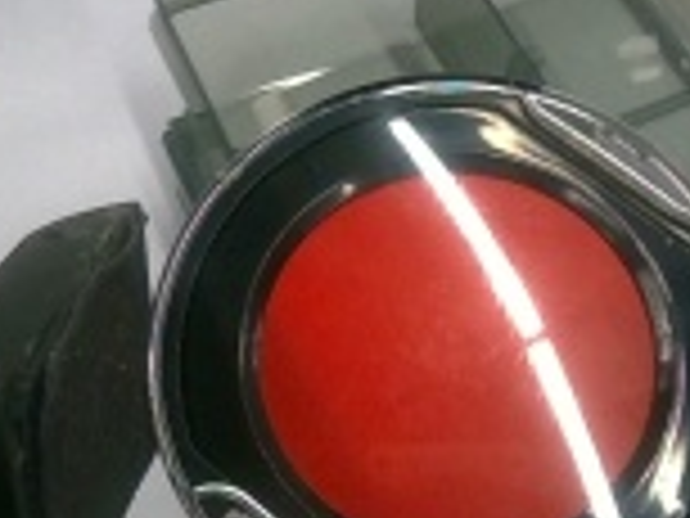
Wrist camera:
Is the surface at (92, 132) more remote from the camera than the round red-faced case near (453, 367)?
yes
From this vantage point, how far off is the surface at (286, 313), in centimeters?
About 9 cm from the camera.
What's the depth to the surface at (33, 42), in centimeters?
It's 26 cm away.
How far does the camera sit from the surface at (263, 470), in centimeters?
It's 9 cm away.
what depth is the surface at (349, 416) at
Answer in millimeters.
Roughly 85 mm.
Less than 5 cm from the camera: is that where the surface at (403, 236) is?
no
